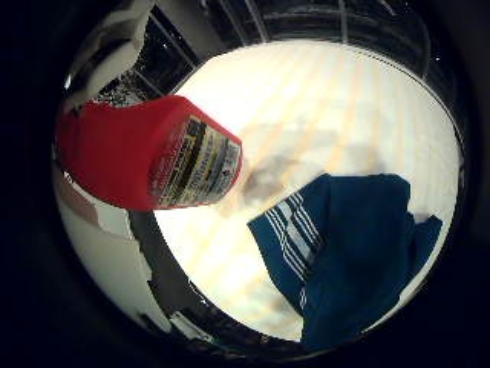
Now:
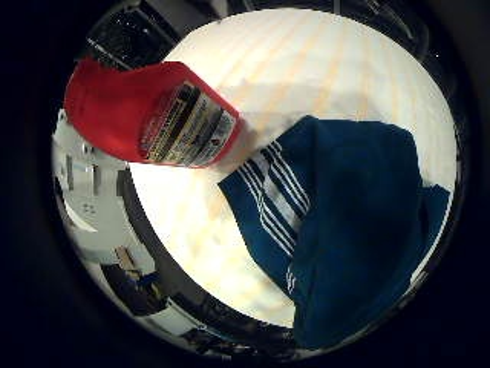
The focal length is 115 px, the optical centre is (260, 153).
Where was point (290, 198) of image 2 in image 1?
[307, 238]
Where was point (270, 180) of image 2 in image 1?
[292, 224]
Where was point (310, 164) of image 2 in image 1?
[324, 213]
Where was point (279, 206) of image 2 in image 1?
[298, 244]
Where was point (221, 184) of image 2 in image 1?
[249, 225]
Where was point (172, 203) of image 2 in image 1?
[195, 233]
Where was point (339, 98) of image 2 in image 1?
[349, 153]
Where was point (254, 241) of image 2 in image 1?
[277, 271]
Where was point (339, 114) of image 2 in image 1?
[349, 168]
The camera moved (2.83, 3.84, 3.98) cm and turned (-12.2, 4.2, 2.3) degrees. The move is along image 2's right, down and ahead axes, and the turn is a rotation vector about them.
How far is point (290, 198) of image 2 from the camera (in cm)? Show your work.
Same point in image 1: (307, 238)
Lens distortion: too large to triangulate
Depth by eye: about 12.8 cm
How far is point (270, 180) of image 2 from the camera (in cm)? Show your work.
Same point in image 1: (292, 224)
Lens distortion: too large to triangulate
Depth by eye: about 13.3 cm
